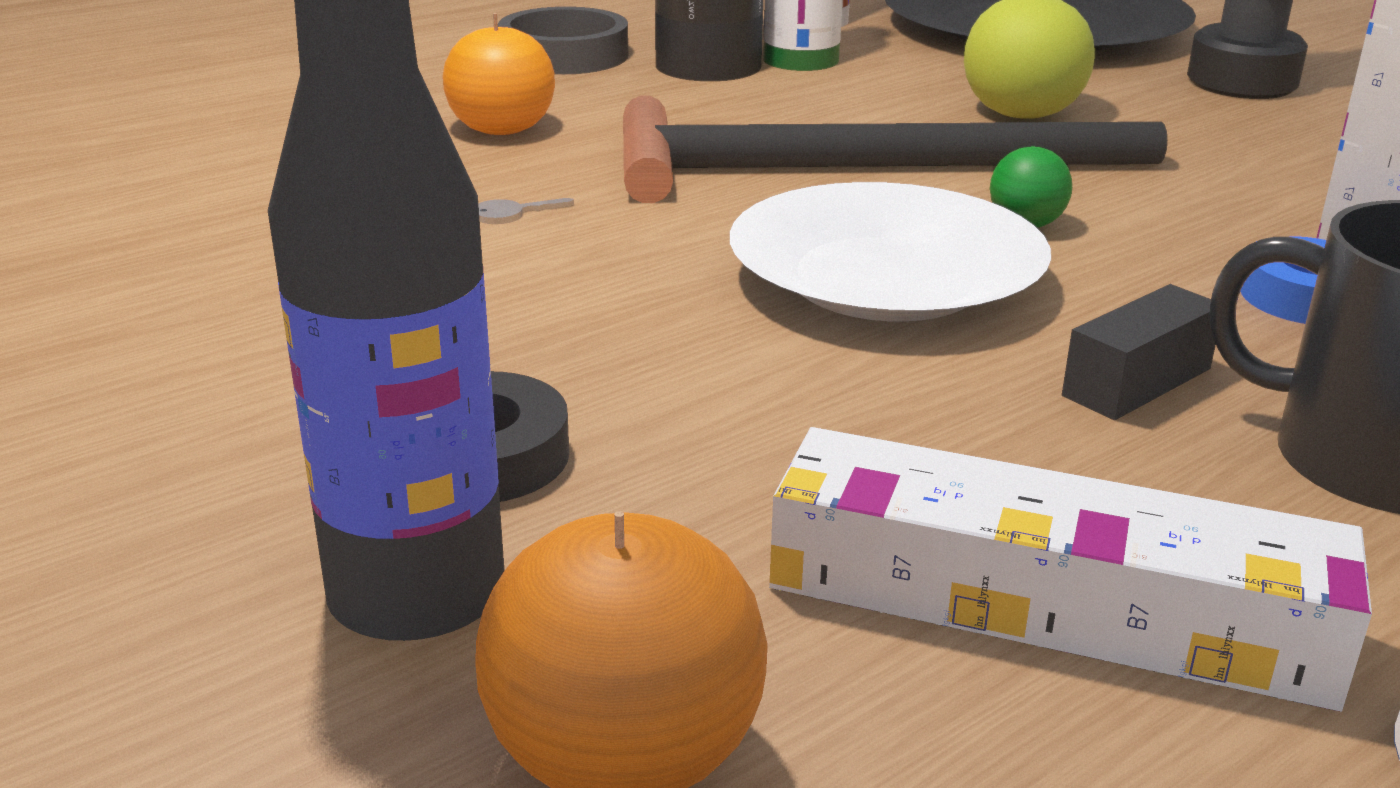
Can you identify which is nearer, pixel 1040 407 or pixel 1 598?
pixel 1 598

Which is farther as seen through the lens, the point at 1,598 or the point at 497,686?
the point at 1,598

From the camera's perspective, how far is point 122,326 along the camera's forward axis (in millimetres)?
643

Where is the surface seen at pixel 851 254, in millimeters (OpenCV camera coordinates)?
(77, -70, 712)

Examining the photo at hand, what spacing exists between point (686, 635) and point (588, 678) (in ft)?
0.088

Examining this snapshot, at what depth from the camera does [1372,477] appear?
0.520 m

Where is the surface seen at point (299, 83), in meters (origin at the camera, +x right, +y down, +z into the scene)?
(-0.110, -0.085, 0.386)

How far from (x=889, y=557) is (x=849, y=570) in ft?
0.050

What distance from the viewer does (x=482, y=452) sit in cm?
43.9

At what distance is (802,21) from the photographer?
3.227 feet

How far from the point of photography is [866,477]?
0.468m

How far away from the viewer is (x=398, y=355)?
40.3 centimetres

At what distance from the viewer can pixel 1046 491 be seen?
1.514ft

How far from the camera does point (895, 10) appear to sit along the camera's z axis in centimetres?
107.6

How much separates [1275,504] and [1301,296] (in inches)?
6.55

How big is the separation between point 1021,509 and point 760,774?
0.401 feet

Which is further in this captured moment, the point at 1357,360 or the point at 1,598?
the point at 1357,360
